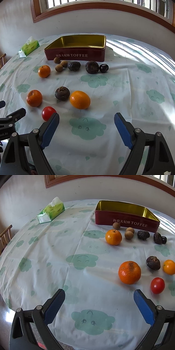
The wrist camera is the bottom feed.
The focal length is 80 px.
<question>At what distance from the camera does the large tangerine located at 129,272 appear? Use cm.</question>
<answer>12.7 centimeters</answer>
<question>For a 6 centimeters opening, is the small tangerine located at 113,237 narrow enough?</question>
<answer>Yes</answer>
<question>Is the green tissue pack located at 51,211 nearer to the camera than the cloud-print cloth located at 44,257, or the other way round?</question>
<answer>The cloud-print cloth</answer>
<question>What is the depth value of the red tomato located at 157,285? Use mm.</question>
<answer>118 millimeters</answer>
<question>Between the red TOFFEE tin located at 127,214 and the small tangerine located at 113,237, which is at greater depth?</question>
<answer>The red TOFFEE tin</answer>
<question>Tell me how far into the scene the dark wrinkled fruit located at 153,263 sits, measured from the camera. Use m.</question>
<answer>0.151 meters</answer>
